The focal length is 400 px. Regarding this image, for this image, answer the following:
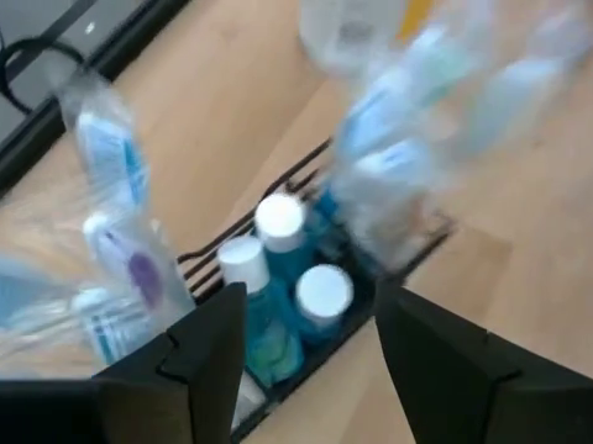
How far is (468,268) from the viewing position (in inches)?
11.07

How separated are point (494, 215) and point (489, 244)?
2.4 cm

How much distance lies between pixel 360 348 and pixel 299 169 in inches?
5.39

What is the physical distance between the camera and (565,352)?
261mm

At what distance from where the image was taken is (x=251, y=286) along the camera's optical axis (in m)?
0.187

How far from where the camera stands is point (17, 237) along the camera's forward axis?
0.928 ft

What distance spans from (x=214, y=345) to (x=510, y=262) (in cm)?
26.8

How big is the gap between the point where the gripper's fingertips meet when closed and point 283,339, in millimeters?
91

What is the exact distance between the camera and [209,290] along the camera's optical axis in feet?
0.870

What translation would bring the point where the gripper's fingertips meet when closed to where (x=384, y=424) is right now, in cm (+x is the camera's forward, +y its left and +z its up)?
(13.3, -5.0, -10.2)

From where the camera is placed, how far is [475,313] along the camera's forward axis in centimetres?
26.9

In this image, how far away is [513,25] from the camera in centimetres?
36.8

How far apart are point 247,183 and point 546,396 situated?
0.876 feet

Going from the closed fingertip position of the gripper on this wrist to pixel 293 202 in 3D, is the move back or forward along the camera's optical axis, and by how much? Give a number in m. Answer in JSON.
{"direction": "forward", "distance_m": 0.075}

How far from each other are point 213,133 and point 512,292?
0.810 ft

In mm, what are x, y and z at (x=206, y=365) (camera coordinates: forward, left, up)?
(66, 15, -24)

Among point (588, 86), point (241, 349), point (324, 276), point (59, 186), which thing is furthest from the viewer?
point (588, 86)

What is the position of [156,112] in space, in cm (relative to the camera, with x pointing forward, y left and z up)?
(32.7, 11.7, 9.1)

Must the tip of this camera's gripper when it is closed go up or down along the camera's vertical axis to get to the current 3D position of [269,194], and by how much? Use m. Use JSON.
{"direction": "up", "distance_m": 0.041}

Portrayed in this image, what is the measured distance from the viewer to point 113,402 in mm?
36

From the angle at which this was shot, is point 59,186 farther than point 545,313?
Yes

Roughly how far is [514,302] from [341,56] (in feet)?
0.735

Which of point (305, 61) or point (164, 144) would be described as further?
point (305, 61)

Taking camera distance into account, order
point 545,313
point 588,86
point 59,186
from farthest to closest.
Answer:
1. point 588,86
2. point 59,186
3. point 545,313

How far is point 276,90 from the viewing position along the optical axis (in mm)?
337

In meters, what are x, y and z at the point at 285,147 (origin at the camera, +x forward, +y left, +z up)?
(0.316, 0.009, 0.059)
